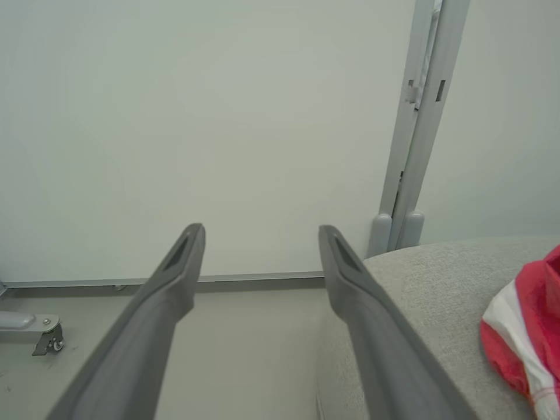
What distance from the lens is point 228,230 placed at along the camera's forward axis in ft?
2.042

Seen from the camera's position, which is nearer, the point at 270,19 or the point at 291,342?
the point at 270,19

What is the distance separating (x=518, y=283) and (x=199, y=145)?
0.475m

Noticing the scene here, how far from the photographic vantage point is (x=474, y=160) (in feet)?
1.907

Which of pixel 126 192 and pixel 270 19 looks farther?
pixel 126 192

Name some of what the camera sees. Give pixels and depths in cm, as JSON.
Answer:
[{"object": "grey cushion", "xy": [433, 286], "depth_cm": 30.4}]

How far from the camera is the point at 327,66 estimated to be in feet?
1.559

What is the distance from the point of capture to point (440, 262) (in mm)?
333

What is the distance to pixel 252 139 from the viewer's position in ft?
1.723

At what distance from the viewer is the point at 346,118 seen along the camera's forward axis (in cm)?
52.2

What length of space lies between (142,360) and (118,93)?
526 mm

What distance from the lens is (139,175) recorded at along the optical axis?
21.33 inches

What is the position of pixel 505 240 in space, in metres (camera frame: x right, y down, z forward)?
(0.281, 0.038, 0.380)

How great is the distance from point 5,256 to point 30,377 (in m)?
0.288

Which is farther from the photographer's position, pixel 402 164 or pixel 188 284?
pixel 402 164

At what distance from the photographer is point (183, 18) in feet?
1.372

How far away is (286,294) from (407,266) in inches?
17.41

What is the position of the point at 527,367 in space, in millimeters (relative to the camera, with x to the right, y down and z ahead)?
(157, 100, 190)
